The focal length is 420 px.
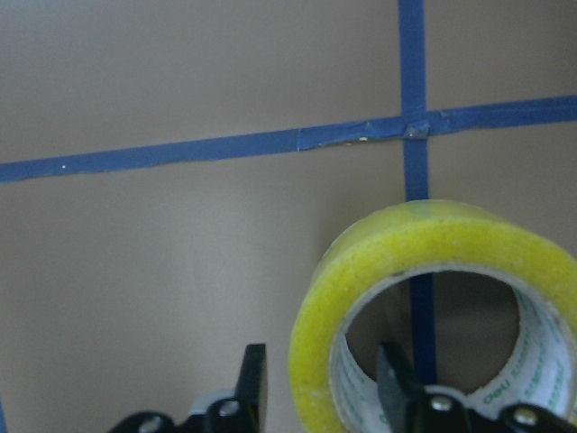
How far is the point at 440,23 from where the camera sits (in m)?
0.174

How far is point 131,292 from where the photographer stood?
0.216 meters

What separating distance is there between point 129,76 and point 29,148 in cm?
6.7

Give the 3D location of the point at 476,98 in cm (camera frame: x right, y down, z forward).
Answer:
(7.8, -4.9, 17.5)

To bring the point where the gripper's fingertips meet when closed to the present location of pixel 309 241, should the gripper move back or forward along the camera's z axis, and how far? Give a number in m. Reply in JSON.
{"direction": "forward", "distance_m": 0.035}

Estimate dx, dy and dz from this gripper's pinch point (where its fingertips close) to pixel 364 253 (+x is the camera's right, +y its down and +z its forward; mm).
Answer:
(13, -46, -21)

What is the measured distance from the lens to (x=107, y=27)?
199mm

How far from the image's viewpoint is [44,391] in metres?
0.236

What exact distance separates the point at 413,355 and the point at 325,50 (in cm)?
14.3

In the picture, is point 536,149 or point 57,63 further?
point 57,63

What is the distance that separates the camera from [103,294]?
0.718 feet

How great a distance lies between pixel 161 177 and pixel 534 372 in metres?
0.186

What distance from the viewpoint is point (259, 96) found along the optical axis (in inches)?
7.51

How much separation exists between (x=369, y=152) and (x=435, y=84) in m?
0.039

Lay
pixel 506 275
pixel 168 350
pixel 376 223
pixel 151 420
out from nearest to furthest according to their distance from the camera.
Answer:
1. pixel 151 420
2. pixel 506 275
3. pixel 376 223
4. pixel 168 350

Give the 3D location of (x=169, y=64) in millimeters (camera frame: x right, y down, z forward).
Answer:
(-56, -71, 196)

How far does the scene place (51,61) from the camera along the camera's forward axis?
0.206 meters

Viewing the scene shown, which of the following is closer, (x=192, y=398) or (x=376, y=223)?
(x=376, y=223)

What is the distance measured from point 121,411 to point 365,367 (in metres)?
0.136

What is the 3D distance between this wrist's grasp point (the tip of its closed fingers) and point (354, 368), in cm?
4.0

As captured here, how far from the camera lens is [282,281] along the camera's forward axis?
0.658 ft

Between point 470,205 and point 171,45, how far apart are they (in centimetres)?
15.2

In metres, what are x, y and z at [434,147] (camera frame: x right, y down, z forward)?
(0.062, -0.030, 0.181)

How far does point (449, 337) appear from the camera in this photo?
19.0 cm

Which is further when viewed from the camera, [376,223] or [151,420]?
[376,223]

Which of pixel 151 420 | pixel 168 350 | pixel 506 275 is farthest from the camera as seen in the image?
pixel 168 350

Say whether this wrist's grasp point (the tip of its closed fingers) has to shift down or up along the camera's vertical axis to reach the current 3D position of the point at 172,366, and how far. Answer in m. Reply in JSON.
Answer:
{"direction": "down", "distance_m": 0.021}
